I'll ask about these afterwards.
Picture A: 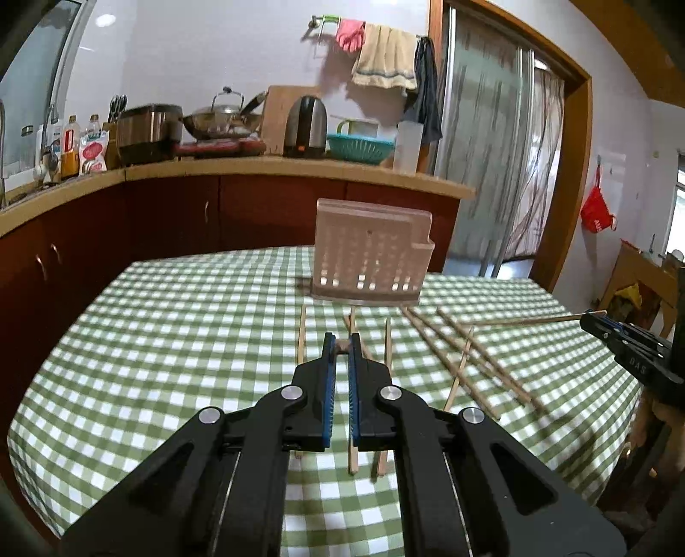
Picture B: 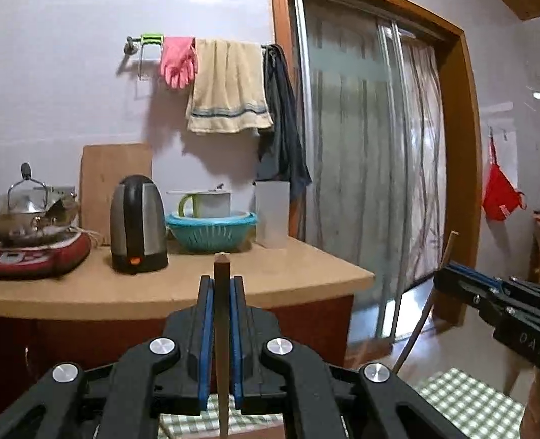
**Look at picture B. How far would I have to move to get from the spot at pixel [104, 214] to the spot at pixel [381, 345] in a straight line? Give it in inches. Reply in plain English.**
The straight-line distance between the spot at pixel [104, 214] and the spot at pixel [381, 345] is 66.4 inches.

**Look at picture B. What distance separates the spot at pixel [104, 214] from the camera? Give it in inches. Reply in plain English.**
The distance from the camera to the spot at pixel [104, 214] is 36.8 inches.

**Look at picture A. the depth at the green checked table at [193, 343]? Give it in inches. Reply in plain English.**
The distance from the camera to the green checked table at [193, 343] is 11.0 inches.

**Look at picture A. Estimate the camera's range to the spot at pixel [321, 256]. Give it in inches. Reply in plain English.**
The distance from the camera to the spot at pixel [321, 256] comes out to 14.9 inches.

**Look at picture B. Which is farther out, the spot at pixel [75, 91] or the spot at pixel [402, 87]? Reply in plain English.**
Between the spot at pixel [402, 87] and the spot at pixel [75, 91], the one that lies farther from the camera is the spot at pixel [402, 87].

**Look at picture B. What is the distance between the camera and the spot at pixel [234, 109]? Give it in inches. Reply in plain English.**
From where the picture was taken, the spot at pixel [234, 109] is about 40.3 inches away.

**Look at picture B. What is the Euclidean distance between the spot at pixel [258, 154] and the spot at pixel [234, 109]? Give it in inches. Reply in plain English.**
As the crow flies, the spot at pixel [258, 154] to the spot at pixel [234, 109] is 8.5 inches.

